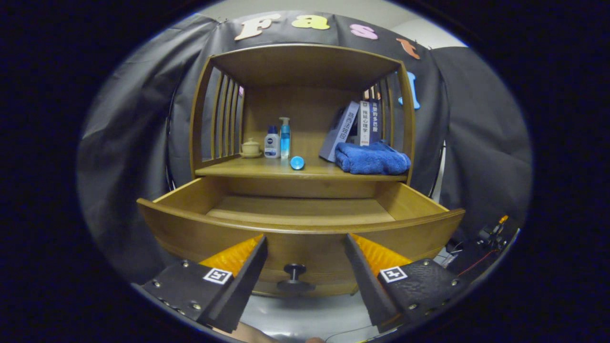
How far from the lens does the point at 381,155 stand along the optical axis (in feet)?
1.098

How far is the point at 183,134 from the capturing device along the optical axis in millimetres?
544

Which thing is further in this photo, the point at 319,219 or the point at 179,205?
the point at 319,219

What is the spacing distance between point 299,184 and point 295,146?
0.896 feet

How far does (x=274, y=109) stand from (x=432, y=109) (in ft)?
3.028

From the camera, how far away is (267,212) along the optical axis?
390 millimetres

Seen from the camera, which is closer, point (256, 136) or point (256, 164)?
point (256, 164)

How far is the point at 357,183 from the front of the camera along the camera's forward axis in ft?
1.567

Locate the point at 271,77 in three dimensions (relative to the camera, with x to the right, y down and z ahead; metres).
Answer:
(-0.150, -0.456, 0.485)

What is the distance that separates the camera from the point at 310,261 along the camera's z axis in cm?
15.1

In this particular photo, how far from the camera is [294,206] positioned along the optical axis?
434 mm

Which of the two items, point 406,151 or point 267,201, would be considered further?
point 267,201

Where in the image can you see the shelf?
[248, 167]

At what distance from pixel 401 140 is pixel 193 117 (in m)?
0.865

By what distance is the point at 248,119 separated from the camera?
63.2 centimetres

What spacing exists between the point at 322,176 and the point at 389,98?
1.222 feet

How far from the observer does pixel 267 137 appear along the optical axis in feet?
1.883

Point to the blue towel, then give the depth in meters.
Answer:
(371, 159), 0.331 meters

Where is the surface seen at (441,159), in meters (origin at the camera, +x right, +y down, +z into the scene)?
(0.895, -0.142, 0.776)
